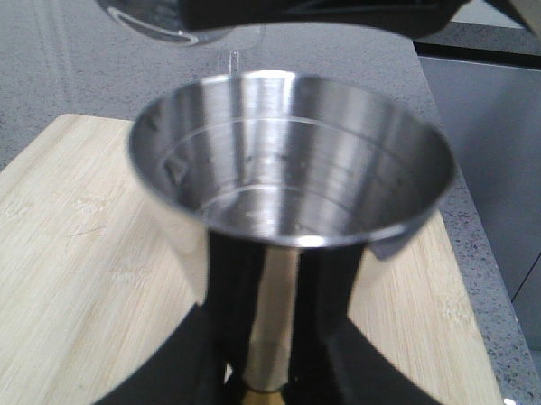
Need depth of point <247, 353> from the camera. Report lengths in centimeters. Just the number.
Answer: 8
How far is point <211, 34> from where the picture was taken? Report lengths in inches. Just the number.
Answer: 5
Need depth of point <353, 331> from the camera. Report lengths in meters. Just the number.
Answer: 0.09
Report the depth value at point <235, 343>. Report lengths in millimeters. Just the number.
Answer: 79
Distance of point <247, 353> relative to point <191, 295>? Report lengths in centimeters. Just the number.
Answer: 14
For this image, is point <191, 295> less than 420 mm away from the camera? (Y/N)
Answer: Y
